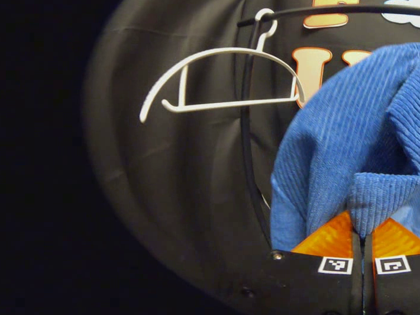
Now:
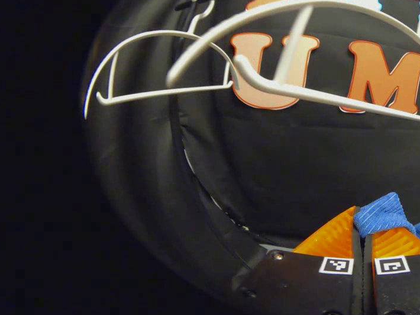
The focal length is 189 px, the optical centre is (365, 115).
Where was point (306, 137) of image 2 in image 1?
hidden
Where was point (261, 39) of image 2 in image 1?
[322, 54]
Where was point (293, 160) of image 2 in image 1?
hidden
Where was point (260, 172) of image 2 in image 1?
hidden
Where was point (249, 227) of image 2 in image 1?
hidden
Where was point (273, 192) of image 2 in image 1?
hidden
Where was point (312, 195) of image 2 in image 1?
hidden
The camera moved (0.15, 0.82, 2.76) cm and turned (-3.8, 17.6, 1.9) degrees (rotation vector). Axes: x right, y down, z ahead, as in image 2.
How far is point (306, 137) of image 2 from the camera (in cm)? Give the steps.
Same point in image 1: hidden, so can't triangulate
Estimated depth ≈ 72.7 cm
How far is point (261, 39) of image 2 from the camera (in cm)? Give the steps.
Same point in image 1: (322, 54)
Lens distortion: too large to triangulate
Estimated depth ≈ 56.3 cm
